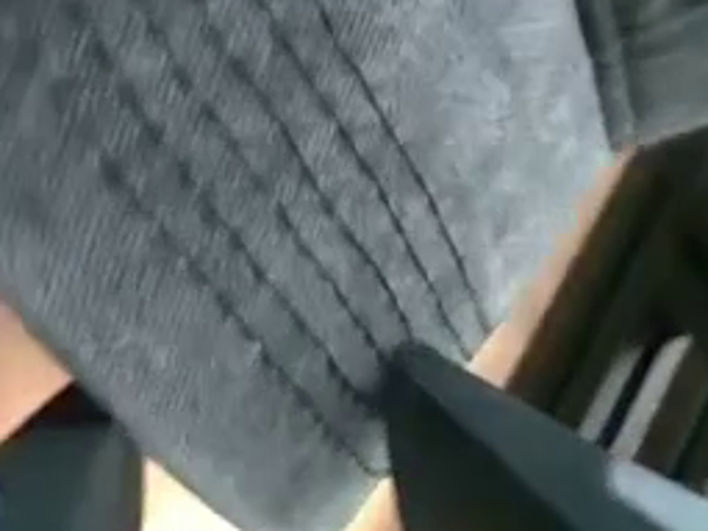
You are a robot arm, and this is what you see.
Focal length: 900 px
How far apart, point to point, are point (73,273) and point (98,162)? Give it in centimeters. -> Roughly 1.1cm
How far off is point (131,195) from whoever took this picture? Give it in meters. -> Roughly 0.084m
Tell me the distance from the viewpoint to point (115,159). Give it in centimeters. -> Roughly 8.2cm
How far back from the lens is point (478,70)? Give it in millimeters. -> Roughly 107mm
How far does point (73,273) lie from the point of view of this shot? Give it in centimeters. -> Roughly 8.2cm
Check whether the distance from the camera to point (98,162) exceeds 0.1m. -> Nope
